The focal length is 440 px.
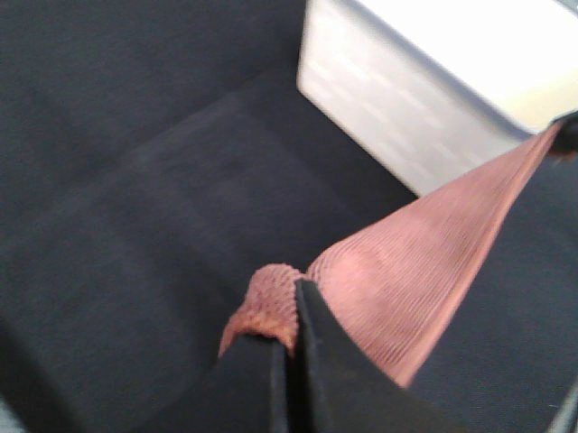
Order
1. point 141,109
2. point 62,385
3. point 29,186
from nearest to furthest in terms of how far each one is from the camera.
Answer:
1. point 62,385
2. point 29,186
3. point 141,109

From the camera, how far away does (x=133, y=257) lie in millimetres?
531

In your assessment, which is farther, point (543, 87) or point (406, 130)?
point (543, 87)

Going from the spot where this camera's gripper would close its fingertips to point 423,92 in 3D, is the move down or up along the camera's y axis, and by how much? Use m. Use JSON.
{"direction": "up", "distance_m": 0.152}

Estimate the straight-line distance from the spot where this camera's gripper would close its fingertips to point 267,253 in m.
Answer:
0.439

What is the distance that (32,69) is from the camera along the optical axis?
63.4 centimetres

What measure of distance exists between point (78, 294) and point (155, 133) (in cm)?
23.2

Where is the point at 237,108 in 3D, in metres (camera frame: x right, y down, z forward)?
(-0.074, -0.130, 0.657)

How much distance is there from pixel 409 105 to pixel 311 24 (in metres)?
0.169

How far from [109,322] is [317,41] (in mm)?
431

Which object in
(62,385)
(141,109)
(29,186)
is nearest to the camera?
(62,385)

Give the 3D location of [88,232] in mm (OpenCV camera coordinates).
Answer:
(-237, 43, 537)

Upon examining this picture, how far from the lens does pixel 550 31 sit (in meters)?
0.604

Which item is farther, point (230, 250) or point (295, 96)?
point (295, 96)

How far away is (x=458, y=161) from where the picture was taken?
1.782 ft

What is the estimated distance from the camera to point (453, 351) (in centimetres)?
53.8

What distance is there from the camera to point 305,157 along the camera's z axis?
24.98 inches

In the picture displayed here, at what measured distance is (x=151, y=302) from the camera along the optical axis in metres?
0.510

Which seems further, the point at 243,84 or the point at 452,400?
the point at 243,84

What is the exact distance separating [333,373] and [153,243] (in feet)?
1.636

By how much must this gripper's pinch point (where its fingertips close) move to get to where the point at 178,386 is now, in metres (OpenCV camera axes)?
(-0.115, 0.169, 0.354)

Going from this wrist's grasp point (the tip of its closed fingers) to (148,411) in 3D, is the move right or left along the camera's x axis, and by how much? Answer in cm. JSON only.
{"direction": "left", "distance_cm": 14.2}

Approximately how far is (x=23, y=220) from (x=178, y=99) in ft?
0.843

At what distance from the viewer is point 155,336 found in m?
0.494

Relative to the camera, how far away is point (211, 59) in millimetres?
694

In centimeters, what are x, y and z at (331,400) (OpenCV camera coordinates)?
(0.7, 3.0, 6.7)

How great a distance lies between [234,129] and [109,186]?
0.185 meters
